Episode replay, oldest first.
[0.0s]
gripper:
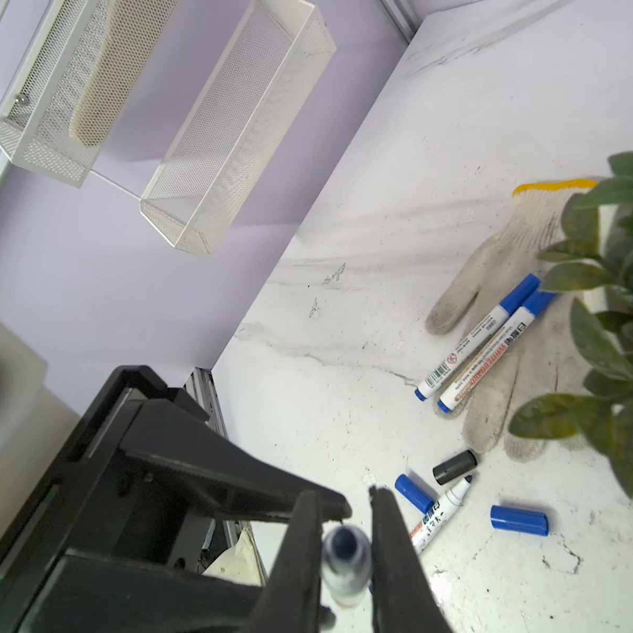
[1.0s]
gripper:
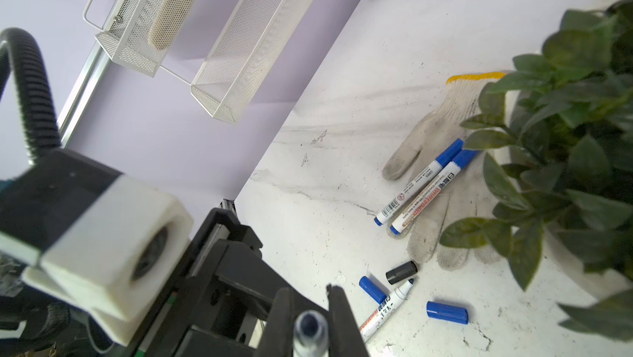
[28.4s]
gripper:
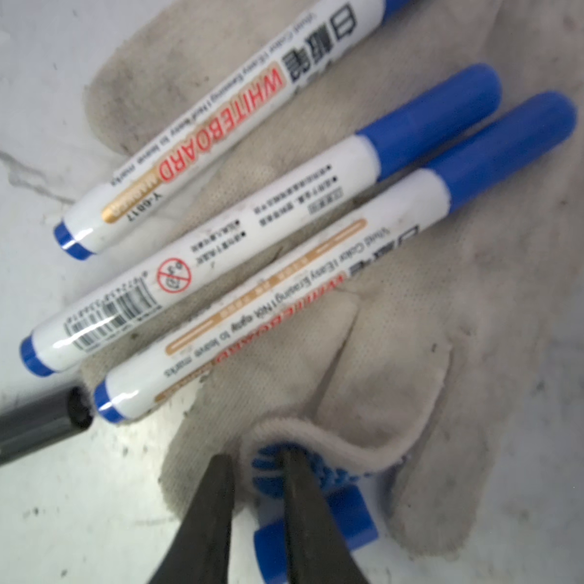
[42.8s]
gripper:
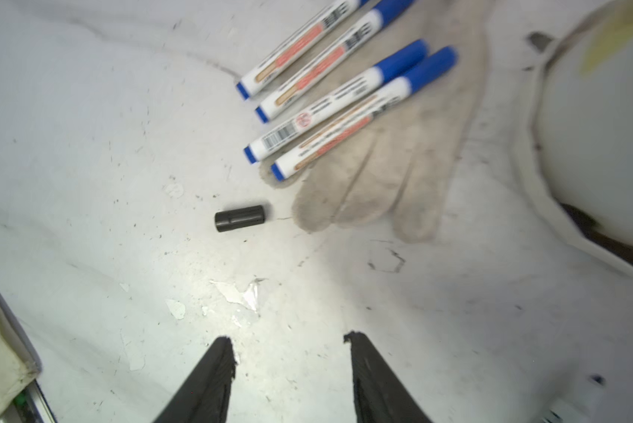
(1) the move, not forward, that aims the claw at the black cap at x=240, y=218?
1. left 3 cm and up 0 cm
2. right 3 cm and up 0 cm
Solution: 1.
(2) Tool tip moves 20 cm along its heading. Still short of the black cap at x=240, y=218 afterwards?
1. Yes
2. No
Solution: 2.
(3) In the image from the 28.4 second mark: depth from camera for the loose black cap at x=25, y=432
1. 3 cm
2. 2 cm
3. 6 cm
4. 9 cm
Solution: 4.
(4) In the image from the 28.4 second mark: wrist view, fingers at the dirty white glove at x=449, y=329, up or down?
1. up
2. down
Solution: 1.
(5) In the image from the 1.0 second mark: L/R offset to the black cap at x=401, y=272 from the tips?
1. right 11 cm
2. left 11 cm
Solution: 1.
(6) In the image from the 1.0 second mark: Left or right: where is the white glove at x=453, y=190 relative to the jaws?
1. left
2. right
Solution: 2.
